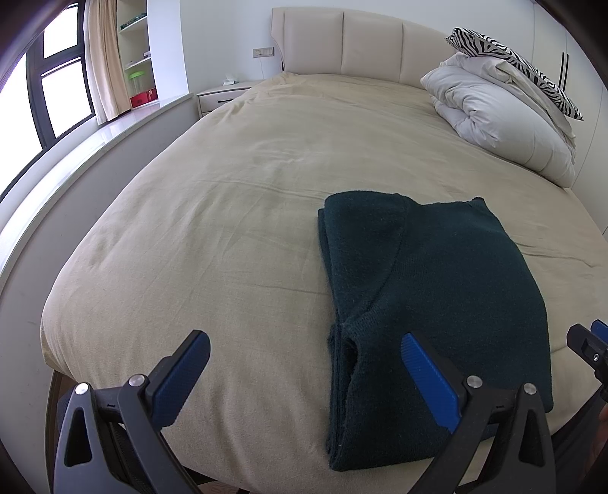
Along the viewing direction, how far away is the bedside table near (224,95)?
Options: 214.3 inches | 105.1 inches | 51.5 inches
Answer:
51.5 inches
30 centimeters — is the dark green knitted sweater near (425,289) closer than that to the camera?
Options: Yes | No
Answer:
Yes
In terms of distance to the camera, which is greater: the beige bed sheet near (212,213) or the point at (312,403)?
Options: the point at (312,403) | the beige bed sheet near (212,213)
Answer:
the beige bed sheet near (212,213)
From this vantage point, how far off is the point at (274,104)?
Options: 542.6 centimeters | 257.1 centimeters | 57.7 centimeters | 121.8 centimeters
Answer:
57.7 centimeters
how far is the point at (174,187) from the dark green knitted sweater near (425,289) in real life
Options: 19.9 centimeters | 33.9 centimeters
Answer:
33.9 centimeters
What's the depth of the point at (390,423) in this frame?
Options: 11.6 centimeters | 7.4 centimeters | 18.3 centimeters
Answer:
11.6 centimeters
